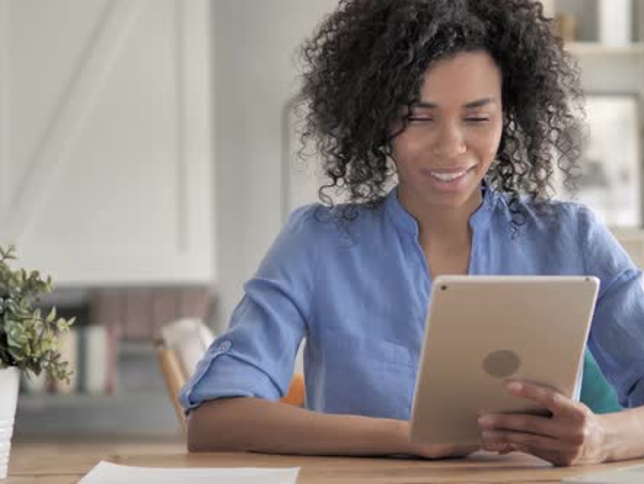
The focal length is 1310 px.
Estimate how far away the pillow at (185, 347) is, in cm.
261.3
